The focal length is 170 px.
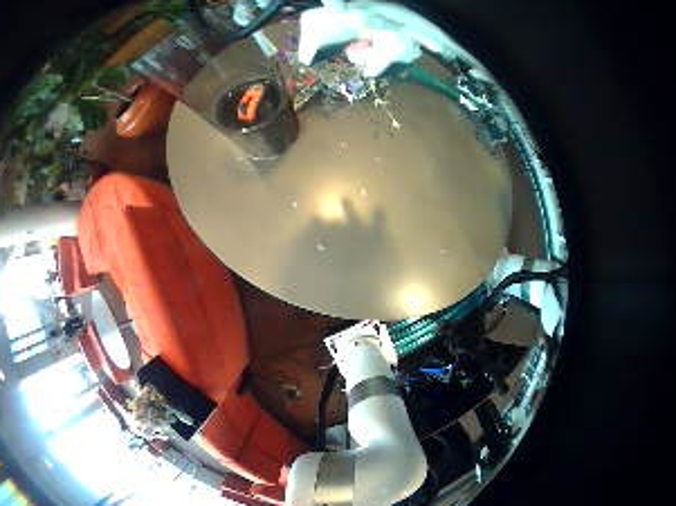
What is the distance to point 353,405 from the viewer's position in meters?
0.20

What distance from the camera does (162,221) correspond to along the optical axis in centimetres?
49.8

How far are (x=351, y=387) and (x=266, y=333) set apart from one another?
0.89 metres

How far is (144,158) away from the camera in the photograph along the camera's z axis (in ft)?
2.57

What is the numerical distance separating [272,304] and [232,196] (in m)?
0.82

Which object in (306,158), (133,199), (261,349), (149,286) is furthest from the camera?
(261,349)

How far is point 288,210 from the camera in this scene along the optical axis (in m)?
0.27

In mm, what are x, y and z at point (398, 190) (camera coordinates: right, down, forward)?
(106, -104, 289)

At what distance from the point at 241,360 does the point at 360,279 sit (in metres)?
0.98

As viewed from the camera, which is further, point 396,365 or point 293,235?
point 396,365

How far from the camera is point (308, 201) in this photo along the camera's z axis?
27.6 centimetres

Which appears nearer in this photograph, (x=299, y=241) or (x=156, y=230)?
(x=299, y=241)

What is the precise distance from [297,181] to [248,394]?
4.806ft

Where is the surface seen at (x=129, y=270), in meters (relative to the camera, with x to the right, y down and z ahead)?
(-0.839, 0.041, 0.326)

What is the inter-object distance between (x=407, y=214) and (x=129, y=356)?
81.11 inches

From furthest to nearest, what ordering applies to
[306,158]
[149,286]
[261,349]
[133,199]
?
[261,349] → [133,199] → [149,286] → [306,158]

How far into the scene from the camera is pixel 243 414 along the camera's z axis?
73.8cm

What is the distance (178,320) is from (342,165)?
2.477 ft

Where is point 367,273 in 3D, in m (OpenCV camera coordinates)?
(0.049, 0.032, 0.290)

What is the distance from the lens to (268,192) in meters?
0.27

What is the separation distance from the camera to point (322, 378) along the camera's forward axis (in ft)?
3.28

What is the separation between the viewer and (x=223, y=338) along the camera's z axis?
0.64m

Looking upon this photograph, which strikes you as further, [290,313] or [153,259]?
[290,313]
